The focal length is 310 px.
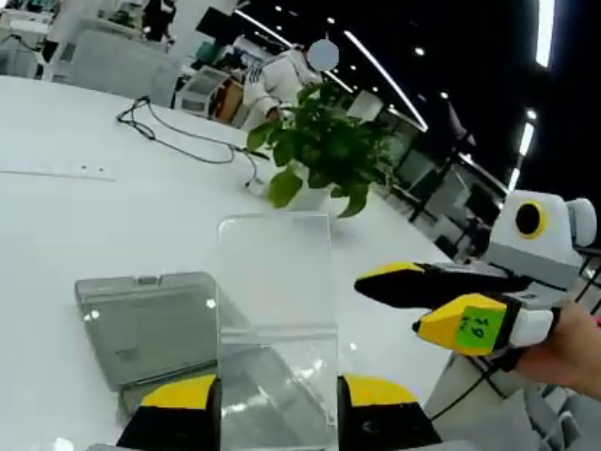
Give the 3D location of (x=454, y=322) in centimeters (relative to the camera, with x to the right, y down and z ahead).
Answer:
(7.2, 4.4, 12.4)

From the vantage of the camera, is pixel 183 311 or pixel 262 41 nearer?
pixel 183 311

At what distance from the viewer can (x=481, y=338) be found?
0.391 ft

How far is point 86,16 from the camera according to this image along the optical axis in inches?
37.70

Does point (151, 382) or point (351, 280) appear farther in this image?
point (351, 280)

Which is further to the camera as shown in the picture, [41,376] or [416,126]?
[416,126]

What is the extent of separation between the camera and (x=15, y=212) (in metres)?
0.254

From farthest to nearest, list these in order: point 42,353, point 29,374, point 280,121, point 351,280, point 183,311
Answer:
point 280,121 → point 351,280 → point 183,311 → point 42,353 → point 29,374

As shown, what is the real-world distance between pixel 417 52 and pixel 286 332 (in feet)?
16.851

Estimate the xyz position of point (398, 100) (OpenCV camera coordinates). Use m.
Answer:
(1.829, -2.290, 5.096)

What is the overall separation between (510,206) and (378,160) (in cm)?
50.0

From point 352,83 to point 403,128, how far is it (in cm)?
123.2

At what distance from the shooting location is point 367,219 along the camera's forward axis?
1205 mm

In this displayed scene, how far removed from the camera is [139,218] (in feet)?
1.336

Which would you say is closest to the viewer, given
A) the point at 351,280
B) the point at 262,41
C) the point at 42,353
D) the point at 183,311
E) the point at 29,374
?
the point at 29,374

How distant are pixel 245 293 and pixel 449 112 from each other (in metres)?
2.215

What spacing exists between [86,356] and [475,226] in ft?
18.592

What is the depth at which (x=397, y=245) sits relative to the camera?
1136mm

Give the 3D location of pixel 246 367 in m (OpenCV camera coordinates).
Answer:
(-0.023, 0.063, 0.124)

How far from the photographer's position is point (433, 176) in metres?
1.988

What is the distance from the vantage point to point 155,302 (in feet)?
0.897

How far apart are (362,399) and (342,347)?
0.365 metres

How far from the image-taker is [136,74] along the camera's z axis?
3.002 ft
